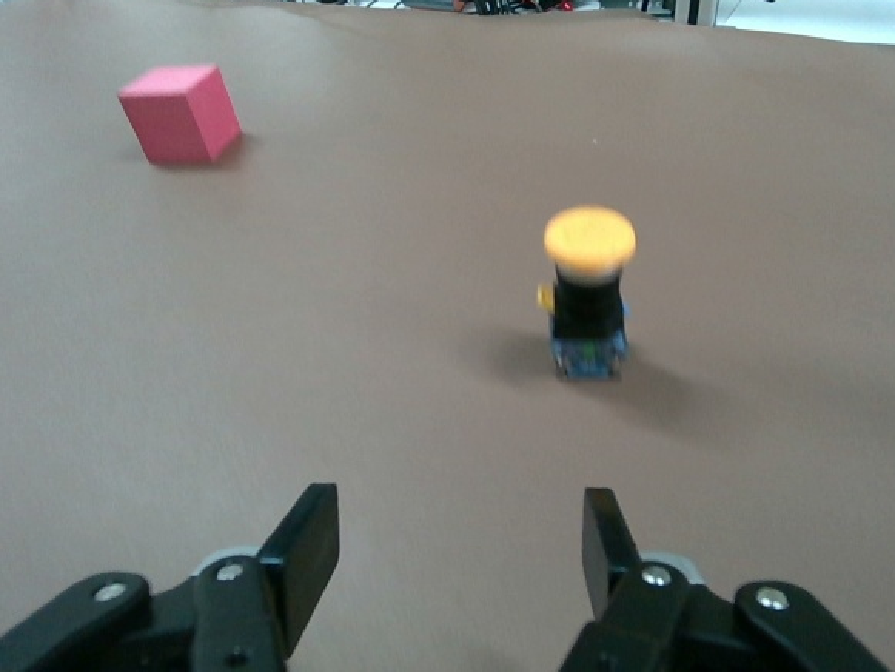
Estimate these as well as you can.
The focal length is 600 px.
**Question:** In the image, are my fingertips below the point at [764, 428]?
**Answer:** Yes.

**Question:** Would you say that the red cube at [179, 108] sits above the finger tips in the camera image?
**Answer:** Yes.

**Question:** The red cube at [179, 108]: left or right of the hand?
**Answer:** Left, that's it.

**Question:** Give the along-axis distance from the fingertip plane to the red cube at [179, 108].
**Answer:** Roughly 322 millimeters.

